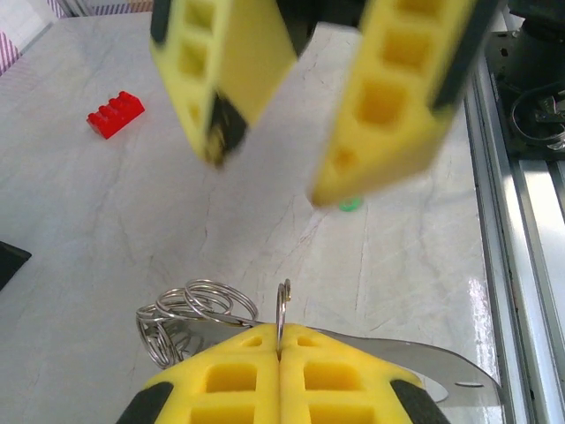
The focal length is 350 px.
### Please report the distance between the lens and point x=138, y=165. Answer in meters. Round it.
approx. 0.39 m

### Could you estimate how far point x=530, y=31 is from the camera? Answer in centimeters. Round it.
approx. 30 cm

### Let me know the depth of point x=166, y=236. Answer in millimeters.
approx. 330 mm

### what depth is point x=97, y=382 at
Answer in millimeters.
approx. 261 mm

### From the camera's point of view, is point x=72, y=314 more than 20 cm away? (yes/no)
yes

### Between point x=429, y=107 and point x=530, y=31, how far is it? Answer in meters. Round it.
approx. 0.33 m

